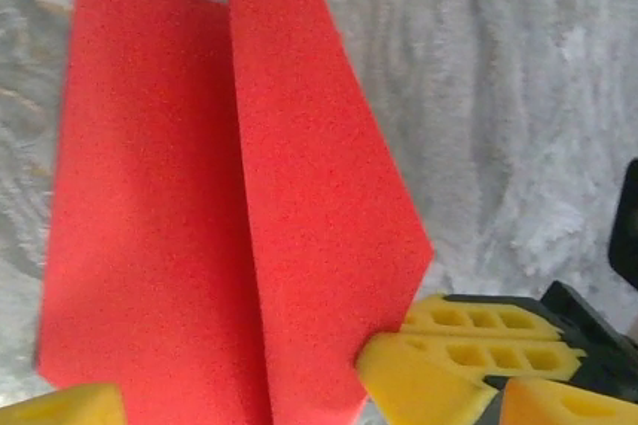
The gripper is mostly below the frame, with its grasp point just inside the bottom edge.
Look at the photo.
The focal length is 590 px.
Q1. Is the red paper near <213, 289> beyond where the jaws end up after a 6 inches advance along their pointing direction?
A1. no

Q2. Which direction and how far sideways to align the fingertips with the red paper near <213, 289>? No need to be exact.
A2. left: 1 inch

